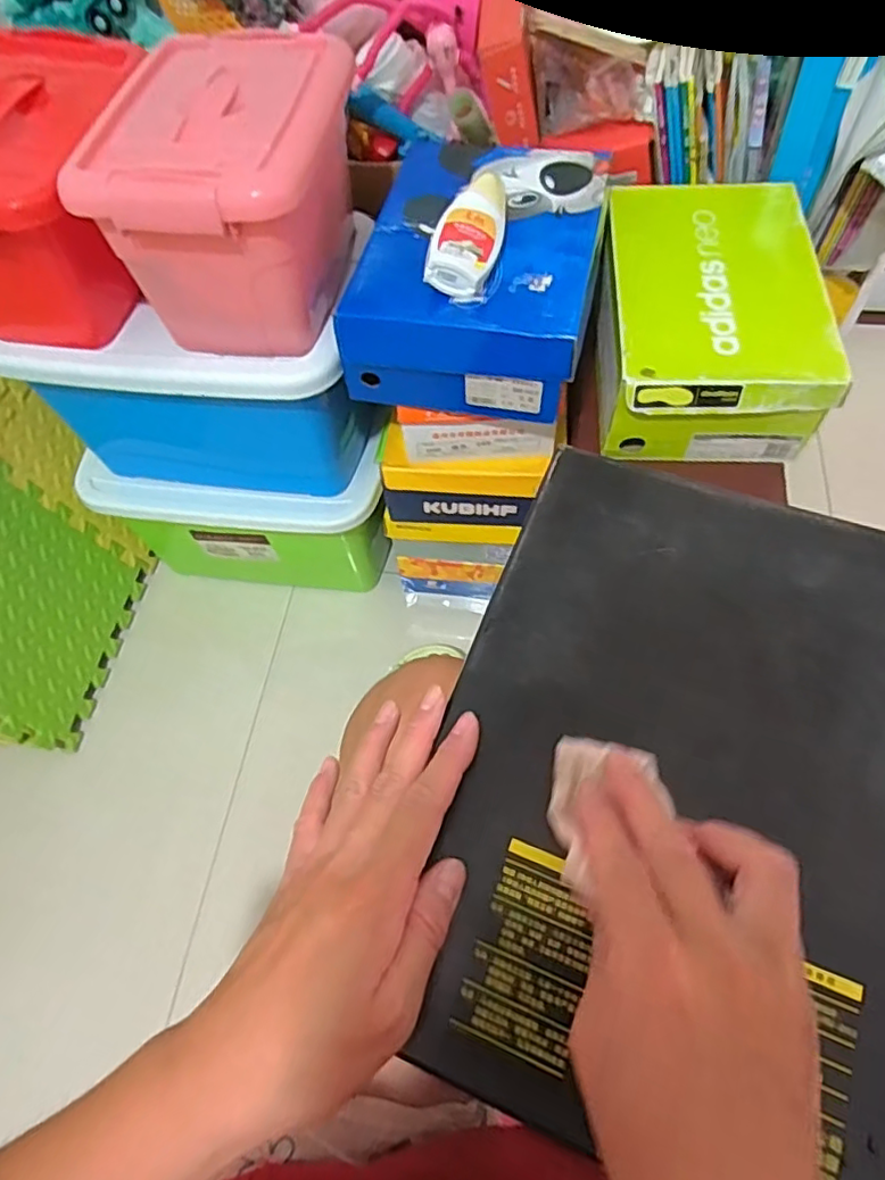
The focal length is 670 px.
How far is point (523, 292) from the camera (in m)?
0.584
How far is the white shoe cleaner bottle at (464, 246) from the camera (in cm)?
58.8
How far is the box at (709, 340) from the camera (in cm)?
67.8
